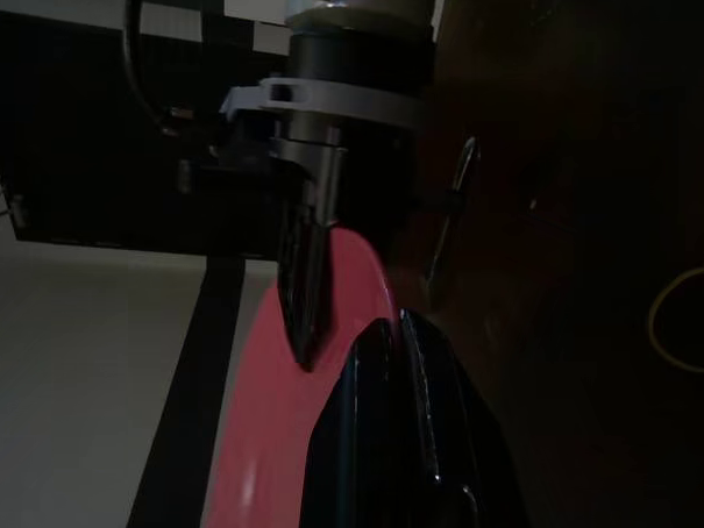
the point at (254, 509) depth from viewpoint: 23.2cm.
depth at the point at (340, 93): 18.4cm.
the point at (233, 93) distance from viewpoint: 21.7cm.
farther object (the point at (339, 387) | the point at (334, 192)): The point at (334, 192).
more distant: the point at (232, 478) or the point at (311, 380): The point at (232, 478).
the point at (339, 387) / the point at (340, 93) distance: 13.5cm.
